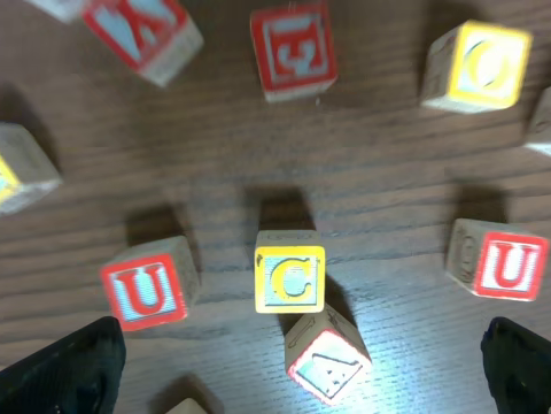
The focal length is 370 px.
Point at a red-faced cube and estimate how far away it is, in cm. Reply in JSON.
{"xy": [290, 29], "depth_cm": 14.3}
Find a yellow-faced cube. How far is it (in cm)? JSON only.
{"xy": [290, 252], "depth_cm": 15.8}
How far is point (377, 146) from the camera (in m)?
0.183
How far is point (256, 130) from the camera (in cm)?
17.9
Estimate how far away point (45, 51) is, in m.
0.167
